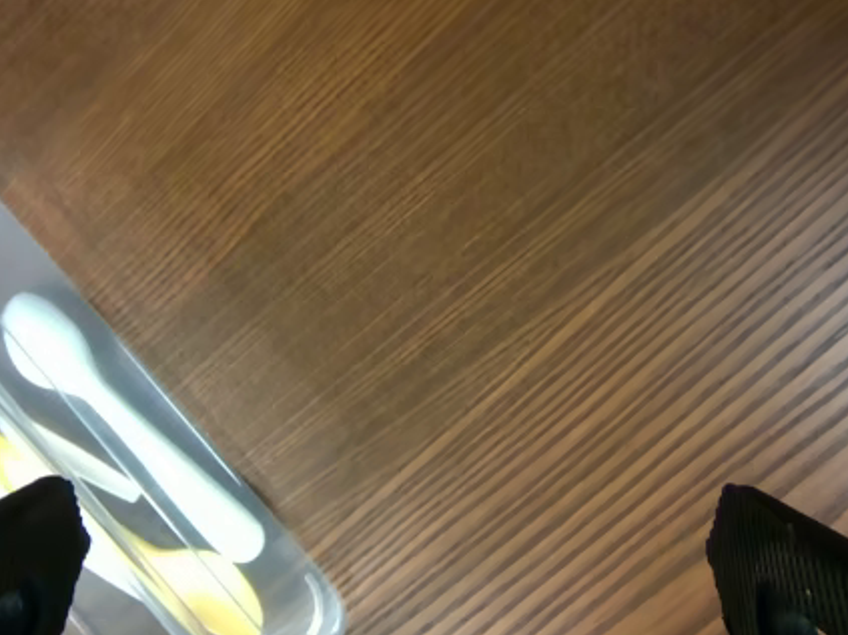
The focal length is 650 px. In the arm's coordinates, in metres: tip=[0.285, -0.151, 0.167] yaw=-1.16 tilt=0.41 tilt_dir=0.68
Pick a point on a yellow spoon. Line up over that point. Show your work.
Yellow spoon: at (207, 583)
Spot straight below the gripper: (446, 345)
Error right in the image: about -0.100 m
Error up in the image: about -0.102 m
Image right, in the arm's axes = (cos(yaw), sin(yaw)) = (cos(-1.16), sin(-1.16)) = (0.399, -0.917)
Image up, in the arm's axes = (-sin(yaw), cos(yaw)) = (0.917, 0.399)
Move = error right * image right + error up * image up = -0.100 * (0.399, -0.917) + (-0.102) * (0.917, 0.399) = (-0.133, 0.051) m
New position = tip + move = (0.285, -0.151) + (-0.133, 0.051) = (0.152, -0.100) m
Distance to move = sqrt((-0.133)^2 + 0.051^2) = 0.142 m
Already lined up (within 0.02 m)? 0.142 >= 0.02, so no
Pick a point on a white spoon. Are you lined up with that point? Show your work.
White spoon: at (47, 345)
Spot straight below the gripper: (446, 345)
Error right in the image: about -0.173 m
Error up in the image: about -0.002 m
Image right, in the arm's axes = (cos(yaw), sin(yaw)) = (cos(-1.16), sin(-1.16)) = (0.399, -0.917)
Image up, in the arm's axes = (-sin(yaw), cos(yaw)) = (0.917, 0.399)
Move = error right * image right + error up * image up = -0.173 * (0.399, -0.917) + (-0.002) * (0.917, 0.399) = (-0.071, 0.158) m
New position = tip + move = (0.285, -0.151) + (-0.071, 0.158) = (0.214, 0.007) m
Distance to move = sqrt((-0.071)^2 + 0.158^2) = 0.173 m
Lined up (within 0.02 m)? 0.173 >= 0.02, so no
